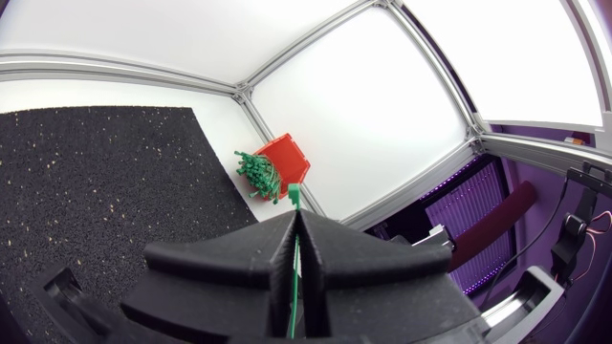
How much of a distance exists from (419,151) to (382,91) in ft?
0.915

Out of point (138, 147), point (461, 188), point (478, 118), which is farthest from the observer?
point (461, 188)

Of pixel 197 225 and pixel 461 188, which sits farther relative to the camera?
pixel 461 188

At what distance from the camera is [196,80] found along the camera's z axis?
0.587 meters

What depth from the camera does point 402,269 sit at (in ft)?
0.124

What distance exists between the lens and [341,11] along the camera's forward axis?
2.358 feet

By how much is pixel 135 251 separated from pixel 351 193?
77.8cm

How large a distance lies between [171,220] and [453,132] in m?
0.958

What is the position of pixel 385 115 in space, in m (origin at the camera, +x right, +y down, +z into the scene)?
(0.342, -0.157, 0.775)

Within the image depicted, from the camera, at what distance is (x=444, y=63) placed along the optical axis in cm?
66.5

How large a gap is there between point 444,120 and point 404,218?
1.480m

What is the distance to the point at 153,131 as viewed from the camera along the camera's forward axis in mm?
374

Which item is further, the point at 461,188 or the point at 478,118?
the point at 461,188

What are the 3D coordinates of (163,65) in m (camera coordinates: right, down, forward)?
(-0.354, -0.241, 0.464)

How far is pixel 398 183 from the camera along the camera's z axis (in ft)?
2.627

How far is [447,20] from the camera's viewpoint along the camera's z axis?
1.525 feet

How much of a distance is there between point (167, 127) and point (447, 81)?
93.8 centimetres

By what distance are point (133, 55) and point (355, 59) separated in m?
0.748

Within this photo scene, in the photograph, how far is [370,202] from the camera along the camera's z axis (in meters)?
0.840

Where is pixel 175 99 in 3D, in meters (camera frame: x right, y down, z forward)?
(-0.329, -0.152, 0.510)

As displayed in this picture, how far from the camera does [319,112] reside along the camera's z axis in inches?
32.95

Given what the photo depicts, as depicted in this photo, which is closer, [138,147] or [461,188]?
[138,147]

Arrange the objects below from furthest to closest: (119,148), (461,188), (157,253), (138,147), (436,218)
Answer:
(436,218) > (461,188) > (138,147) > (119,148) > (157,253)
